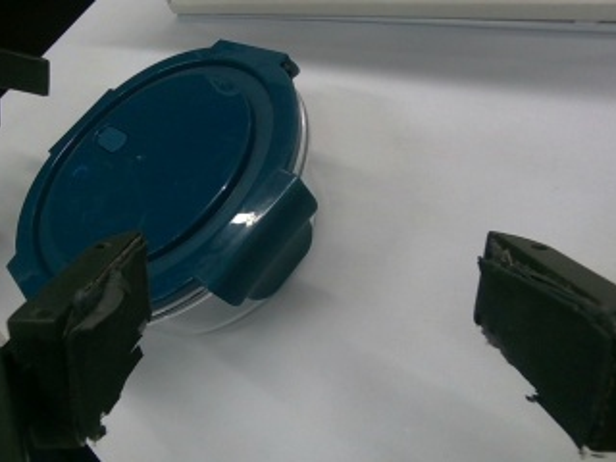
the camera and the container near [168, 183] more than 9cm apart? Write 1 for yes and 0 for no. 1
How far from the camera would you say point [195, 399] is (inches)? 7.6in
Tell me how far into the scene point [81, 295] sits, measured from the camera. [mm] 69mm
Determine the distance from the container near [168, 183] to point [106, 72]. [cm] 28.9cm
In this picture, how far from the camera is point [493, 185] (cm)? 19.7cm
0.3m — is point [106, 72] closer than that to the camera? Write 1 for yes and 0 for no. 0
